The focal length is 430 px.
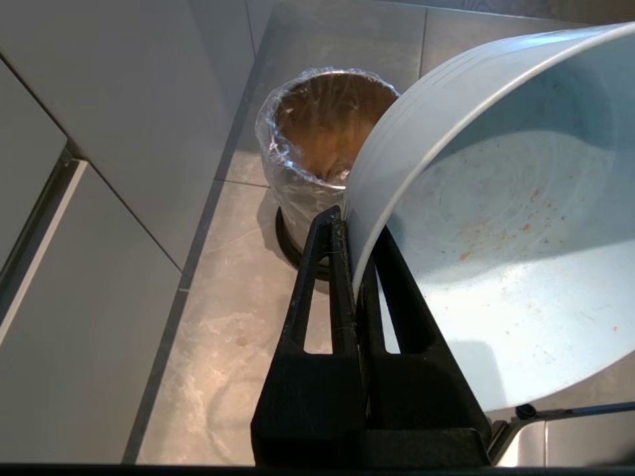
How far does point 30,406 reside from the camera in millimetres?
376

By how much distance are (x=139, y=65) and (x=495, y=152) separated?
423 mm

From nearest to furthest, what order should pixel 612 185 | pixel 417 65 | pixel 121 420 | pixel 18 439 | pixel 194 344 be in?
pixel 612 185 < pixel 18 439 < pixel 121 420 < pixel 194 344 < pixel 417 65

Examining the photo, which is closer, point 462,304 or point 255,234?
point 462,304

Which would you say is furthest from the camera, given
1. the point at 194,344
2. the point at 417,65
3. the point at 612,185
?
the point at 417,65

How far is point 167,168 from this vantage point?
0.58 metres

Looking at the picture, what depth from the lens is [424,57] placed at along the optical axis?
40.39 inches

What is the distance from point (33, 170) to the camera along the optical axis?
1.107 feet

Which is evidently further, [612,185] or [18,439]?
[18,439]

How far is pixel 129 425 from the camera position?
576 mm

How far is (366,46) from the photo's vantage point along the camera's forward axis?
40.79 inches

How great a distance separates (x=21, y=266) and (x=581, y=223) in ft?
1.28

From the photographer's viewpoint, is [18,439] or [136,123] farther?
[136,123]

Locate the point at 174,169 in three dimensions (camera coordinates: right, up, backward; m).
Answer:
(-0.200, 0.096, -0.600)

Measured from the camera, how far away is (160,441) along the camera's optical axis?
0.68m

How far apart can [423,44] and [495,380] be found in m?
1.02

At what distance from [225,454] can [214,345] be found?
0.17 meters

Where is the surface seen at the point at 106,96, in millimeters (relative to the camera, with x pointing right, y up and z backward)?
(-206, 138, -415)

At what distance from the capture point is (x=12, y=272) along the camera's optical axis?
338 millimetres

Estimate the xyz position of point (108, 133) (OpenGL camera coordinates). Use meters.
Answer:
(-0.210, 0.104, -0.427)

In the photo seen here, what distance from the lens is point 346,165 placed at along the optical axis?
78.1 centimetres

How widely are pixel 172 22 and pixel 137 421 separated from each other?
599 millimetres

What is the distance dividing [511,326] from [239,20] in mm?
744
